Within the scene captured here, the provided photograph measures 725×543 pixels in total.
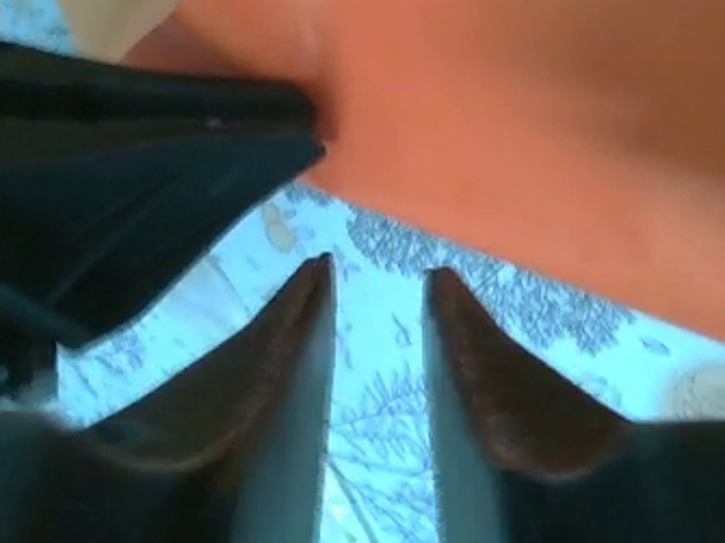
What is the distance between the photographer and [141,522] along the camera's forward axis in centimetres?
4.8

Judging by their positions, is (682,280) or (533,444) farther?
(682,280)

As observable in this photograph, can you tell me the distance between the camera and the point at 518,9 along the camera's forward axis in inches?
6.98

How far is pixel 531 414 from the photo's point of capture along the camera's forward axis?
0.276ft

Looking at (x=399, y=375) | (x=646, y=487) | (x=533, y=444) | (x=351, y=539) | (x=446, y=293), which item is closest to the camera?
(x=646, y=487)

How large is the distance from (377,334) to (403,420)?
0.029 meters

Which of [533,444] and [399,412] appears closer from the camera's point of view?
[533,444]

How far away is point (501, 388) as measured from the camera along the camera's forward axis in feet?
0.299

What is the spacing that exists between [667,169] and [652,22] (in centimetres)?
3.0

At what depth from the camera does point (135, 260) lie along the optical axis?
0.747 ft

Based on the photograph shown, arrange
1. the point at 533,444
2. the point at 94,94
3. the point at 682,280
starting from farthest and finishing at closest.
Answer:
the point at 94,94 > the point at 682,280 > the point at 533,444

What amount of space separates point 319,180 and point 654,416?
4.30 inches

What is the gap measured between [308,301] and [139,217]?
4.15 inches

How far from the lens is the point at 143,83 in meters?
0.213

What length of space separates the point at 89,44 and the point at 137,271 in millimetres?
115

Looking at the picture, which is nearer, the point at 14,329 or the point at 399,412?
the point at 14,329

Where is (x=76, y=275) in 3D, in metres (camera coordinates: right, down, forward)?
(-0.070, 0.001, 0.213)

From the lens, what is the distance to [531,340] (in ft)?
0.700

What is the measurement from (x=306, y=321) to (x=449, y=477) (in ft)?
0.104

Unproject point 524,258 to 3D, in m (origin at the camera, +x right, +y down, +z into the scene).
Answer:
(0.039, -0.003, 0.204)

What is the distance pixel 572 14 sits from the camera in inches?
6.67

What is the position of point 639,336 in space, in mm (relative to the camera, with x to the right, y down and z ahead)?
(62, 14, 191)

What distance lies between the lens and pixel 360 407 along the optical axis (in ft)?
0.896
